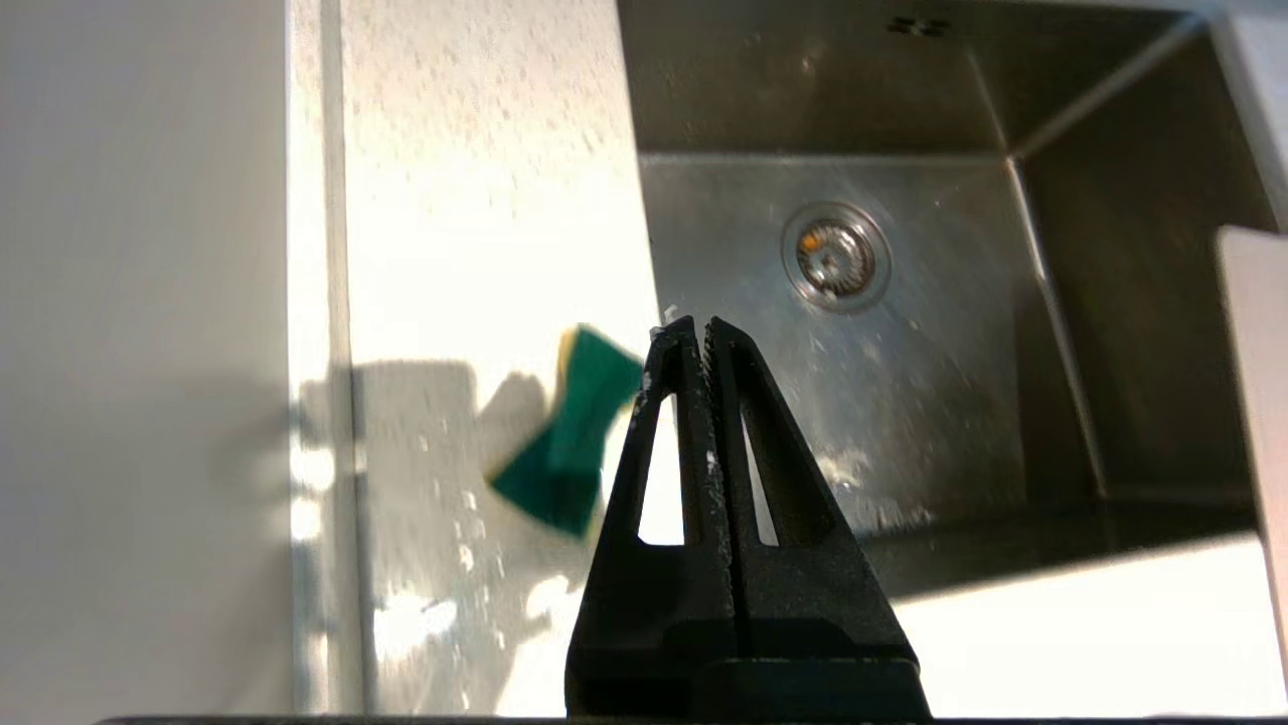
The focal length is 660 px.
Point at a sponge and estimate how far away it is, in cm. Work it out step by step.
Location: (569, 443)
Edges: (532, 517), (620, 347)
Size in pixels = sqrt((620 - 532)^2 + (517 - 347)^2) = 191 px
Physical size: about 9.0 cm
Depth = focal length * physical size / size in pixels = 660 * 9.0 / 191 = 31.1 cm
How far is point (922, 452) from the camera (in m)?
0.60
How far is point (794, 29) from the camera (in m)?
0.50
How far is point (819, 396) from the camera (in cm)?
59.4
